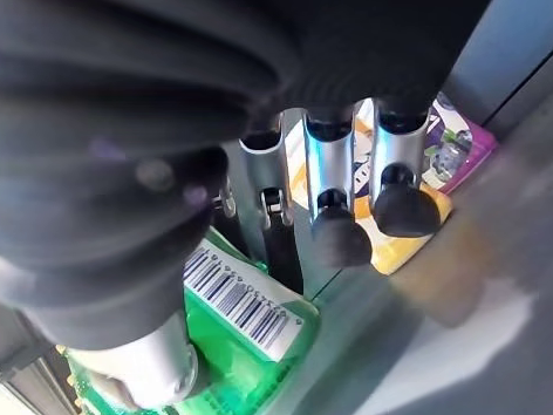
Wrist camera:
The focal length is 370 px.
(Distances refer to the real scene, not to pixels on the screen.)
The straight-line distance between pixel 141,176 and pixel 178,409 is 0.104 m.
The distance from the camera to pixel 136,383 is 0.105 m.
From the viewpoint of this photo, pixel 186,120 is 0.063 m away.
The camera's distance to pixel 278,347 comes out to 0.128 m.
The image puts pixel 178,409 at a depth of 0.132 m.
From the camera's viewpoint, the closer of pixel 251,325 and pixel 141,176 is pixel 141,176.
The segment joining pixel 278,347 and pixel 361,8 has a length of 0.107 m.
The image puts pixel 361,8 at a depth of 0.062 m.
